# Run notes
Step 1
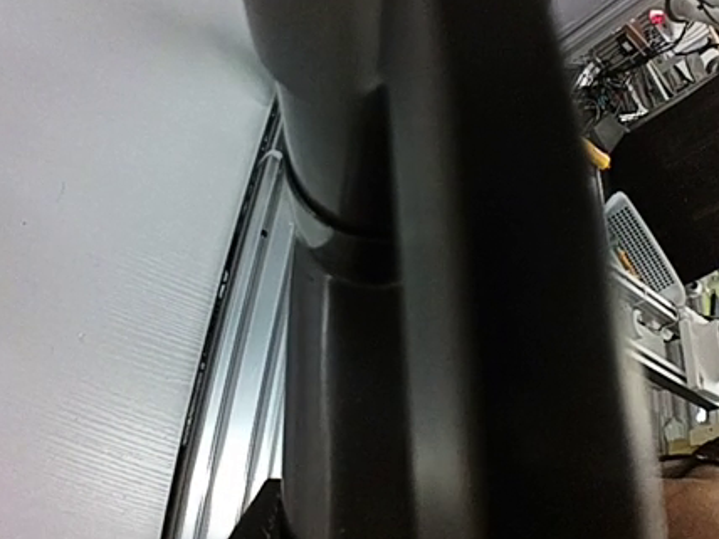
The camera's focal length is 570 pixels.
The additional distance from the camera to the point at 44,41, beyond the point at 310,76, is 37 cm.
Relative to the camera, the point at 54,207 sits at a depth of 40 cm.
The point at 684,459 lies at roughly 84 cm from the camera.
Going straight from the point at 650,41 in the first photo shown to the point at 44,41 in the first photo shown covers 254 cm.
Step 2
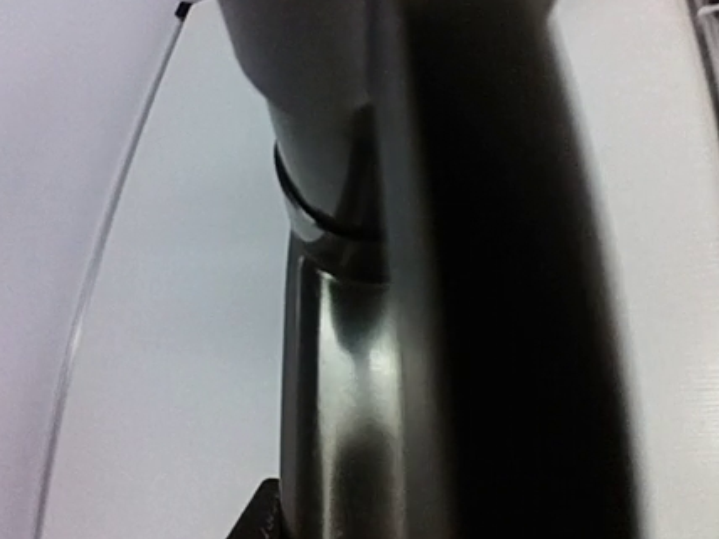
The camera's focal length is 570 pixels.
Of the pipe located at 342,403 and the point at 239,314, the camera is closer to the pipe located at 342,403.
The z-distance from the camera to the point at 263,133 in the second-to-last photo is 55 cm.
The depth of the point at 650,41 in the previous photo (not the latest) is 221 cm.
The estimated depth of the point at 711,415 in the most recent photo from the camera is 32 cm.
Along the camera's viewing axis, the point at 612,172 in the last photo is 41 cm out.
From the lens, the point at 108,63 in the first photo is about 46 cm away.
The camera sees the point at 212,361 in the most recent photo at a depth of 55 cm.
